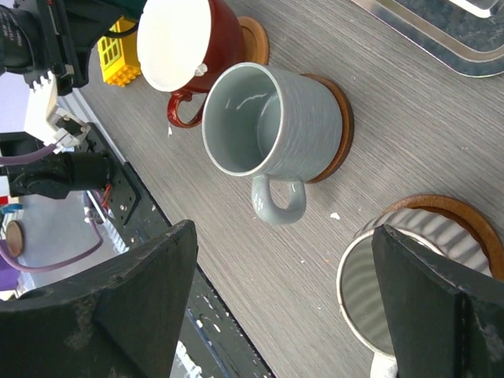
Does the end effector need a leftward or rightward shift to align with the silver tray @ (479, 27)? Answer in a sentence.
Horizontally, the silver tray @ (479, 27) is offset from the gripper to the right.
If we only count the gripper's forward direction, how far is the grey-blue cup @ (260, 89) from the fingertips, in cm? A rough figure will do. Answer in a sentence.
For the fingertips to be even with the grey-blue cup @ (260, 89), the arm must advance 20 centimeters.
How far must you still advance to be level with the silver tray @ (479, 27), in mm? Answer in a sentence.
The along-axis distance from the fingertips to the silver tray @ (479, 27) works out to 180 millimeters.
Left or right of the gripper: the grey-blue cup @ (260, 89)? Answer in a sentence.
For alignment with the grey-blue cup @ (260, 89), the direction of travel is left.
